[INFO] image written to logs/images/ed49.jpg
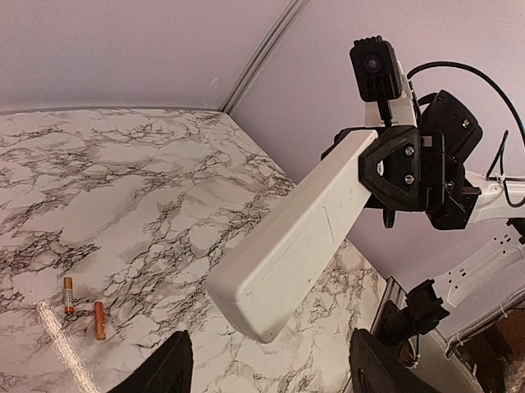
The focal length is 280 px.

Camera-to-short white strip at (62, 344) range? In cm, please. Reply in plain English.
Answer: 20.4 cm from the camera.
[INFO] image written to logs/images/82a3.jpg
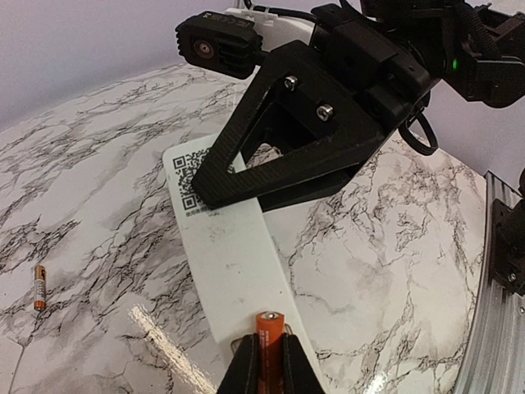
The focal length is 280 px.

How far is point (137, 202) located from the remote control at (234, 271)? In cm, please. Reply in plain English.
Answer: Best guess: 21.2 cm.
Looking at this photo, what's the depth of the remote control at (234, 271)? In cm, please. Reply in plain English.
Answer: Approximately 10.4 cm.
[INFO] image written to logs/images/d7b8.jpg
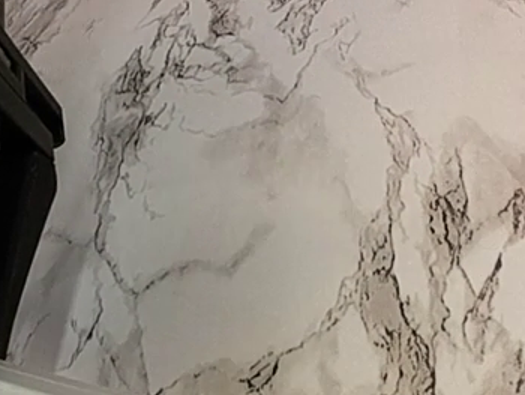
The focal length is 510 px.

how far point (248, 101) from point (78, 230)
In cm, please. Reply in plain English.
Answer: Close to 9.3 cm.
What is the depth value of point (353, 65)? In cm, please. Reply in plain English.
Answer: The depth is 21.3 cm.
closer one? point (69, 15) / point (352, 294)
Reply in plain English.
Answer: Point (352, 294), it seems.
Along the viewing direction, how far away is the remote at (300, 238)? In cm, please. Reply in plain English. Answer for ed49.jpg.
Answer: Roughly 11.0 cm from the viewpoint.
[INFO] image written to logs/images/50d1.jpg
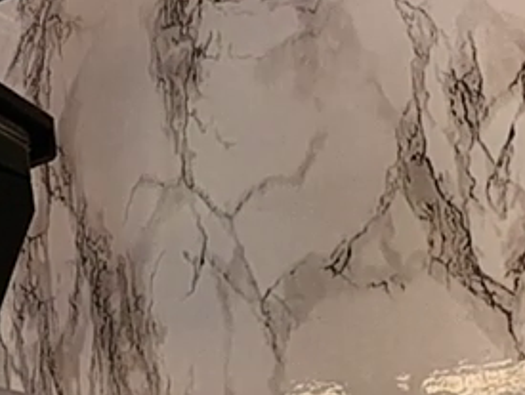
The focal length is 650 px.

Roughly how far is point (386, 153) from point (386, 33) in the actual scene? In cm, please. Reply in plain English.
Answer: approx 5.3 cm
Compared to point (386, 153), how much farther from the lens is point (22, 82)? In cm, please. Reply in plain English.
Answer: 17.1 cm.
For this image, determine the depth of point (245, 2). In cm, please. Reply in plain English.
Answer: I'd estimate 31.0 cm.
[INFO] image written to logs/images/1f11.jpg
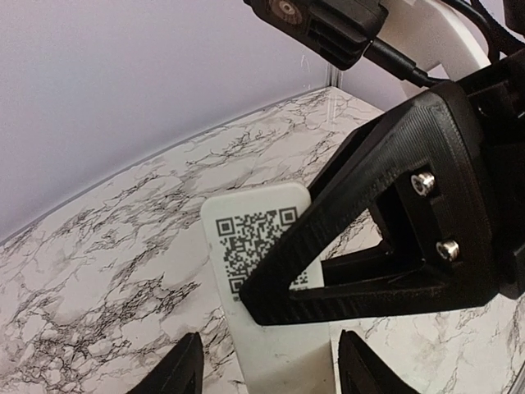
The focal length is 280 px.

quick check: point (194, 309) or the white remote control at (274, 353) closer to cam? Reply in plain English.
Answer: The white remote control at (274, 353), I think.
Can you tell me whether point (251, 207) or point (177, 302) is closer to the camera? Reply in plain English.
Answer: point (251, 207)
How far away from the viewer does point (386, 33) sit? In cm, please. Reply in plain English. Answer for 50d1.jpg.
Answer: Roughly 25.9 cm.
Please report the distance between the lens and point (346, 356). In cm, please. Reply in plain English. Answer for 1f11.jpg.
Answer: 8.2 cm, roughly.
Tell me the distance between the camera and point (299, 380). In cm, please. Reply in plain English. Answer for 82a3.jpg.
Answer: I'd estimate 6.3 cm.
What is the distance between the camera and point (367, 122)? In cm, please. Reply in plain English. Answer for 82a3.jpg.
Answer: Estimated at 10.6 cm.
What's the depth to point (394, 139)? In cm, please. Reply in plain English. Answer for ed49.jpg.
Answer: 17.1 cm.
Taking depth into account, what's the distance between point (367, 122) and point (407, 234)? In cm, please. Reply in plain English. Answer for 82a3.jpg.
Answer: Around 24.0 cm, point to point.
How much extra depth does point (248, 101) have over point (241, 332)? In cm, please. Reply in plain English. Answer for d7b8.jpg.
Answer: It's 6.2 cm deeper.
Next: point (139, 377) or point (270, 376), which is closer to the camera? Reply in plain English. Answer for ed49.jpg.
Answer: Point (139, 377), I think.
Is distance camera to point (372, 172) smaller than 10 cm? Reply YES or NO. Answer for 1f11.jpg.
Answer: YES.
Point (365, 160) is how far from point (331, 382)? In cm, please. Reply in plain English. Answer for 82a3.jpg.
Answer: That's roughly 16.6 cm.
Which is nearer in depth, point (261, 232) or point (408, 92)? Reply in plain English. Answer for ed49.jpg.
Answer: Point (261, 232), by the look of it.
